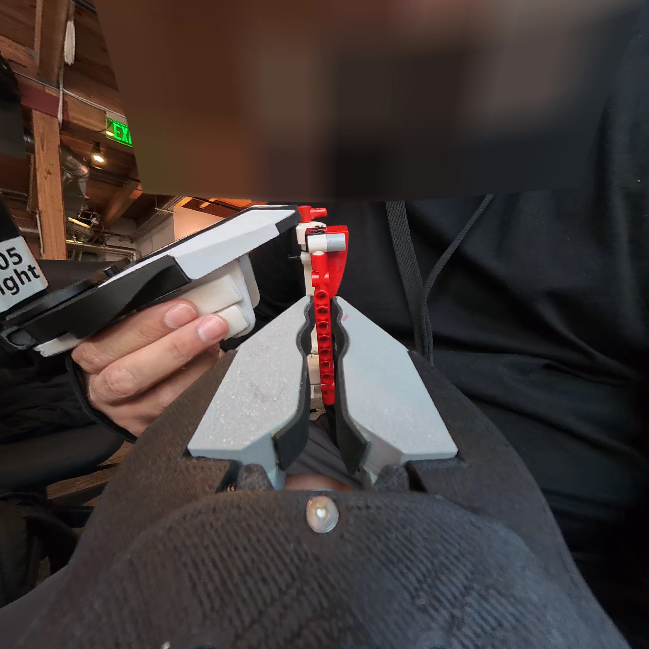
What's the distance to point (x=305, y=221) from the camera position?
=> Roughly 0.142 meters from the viewpoint.
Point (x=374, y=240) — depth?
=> I'd estimate 0.244 meters.
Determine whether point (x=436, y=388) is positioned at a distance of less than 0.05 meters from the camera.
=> no
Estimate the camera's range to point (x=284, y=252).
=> Roughly 0.352 meters.
